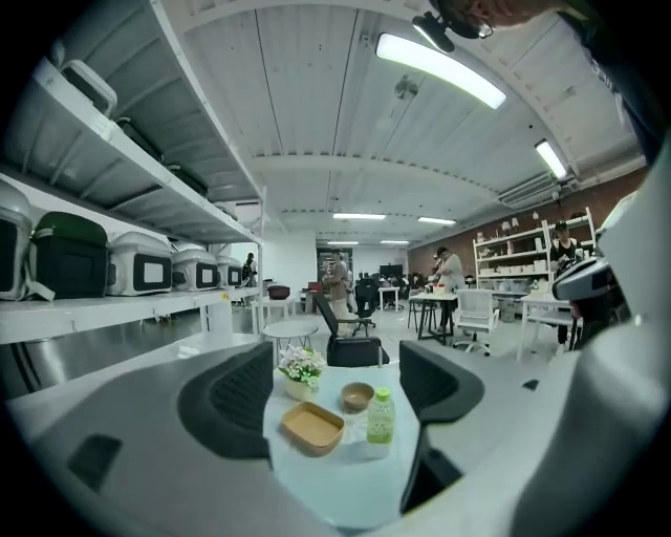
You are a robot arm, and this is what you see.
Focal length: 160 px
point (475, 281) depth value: 3.6 m
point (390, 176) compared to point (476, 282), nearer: point (390, 176)
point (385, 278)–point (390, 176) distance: 3.3 m
